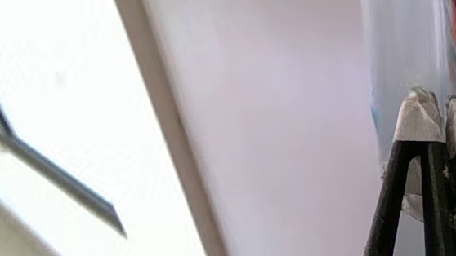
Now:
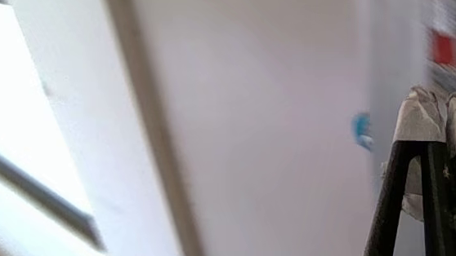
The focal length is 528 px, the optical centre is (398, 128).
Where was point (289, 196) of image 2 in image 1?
[308, 186]
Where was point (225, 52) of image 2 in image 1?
[234, 31]
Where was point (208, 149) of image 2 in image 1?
[223, 136]
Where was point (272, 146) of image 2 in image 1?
[288, 132]
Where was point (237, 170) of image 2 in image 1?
[253, 158]
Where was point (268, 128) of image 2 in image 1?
[282, 112]
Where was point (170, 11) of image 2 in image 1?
out of view
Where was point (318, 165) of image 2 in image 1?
[337, 152]
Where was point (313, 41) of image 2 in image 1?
[326, 14]
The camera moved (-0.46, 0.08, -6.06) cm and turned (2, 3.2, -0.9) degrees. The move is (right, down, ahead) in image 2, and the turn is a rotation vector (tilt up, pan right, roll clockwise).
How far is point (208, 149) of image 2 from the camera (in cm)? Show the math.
In image 1: (223, 136)
Lens distortion: small
Without the rotation = (223, 136) rotated by (-2, -3.2, 0.9) degrees = (189, 152)
Shift in x = 189 - 208 = -19 px
Pixels from centre = 189 - 398 = -209 px
Depth = (focal length * move right - pixels from centre * move ahead) / shift = (528 * (-0.46) - (-209) * (-6.06)) / (-19) = (-242.88 - 1266.54) / (-19) = -1509.42 / (-19) = 79.4 cm
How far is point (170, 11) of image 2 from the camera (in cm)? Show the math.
In image 1: out of view, so can't triangulate
Depth by eye: about 68.4 cm
